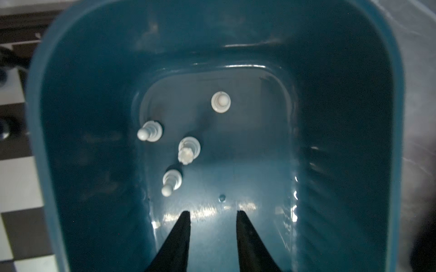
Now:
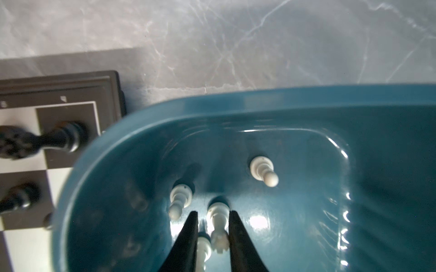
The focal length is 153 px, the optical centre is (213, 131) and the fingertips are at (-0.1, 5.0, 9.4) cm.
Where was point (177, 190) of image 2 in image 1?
[148, 123]
